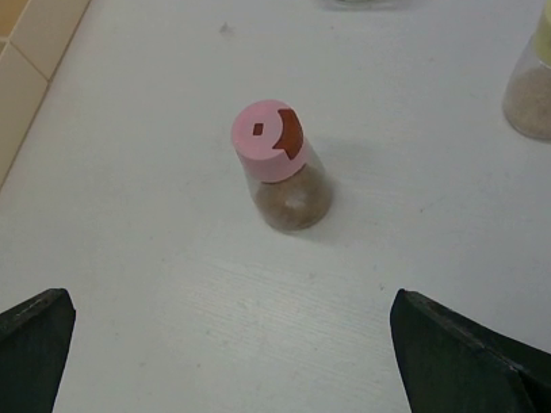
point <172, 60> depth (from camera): 0.541 m
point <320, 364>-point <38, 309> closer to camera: point <38, 309>
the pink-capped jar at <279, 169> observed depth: 0.361 m
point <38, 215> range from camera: 0.498 m
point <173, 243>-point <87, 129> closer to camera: point <173, 243>
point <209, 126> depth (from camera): 0.498 m
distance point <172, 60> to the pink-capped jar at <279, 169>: 0.243 m
